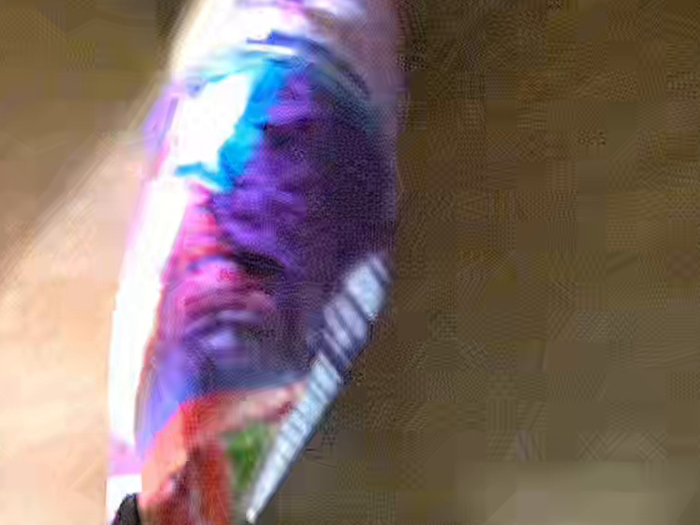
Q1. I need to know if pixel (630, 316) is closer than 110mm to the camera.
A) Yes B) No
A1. A

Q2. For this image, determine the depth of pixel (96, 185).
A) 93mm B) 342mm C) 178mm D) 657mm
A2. C

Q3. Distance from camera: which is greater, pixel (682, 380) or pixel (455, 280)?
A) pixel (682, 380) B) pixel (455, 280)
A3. B

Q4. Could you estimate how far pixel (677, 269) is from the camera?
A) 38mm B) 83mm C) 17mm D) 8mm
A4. B

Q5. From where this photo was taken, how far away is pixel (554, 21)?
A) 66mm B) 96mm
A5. B

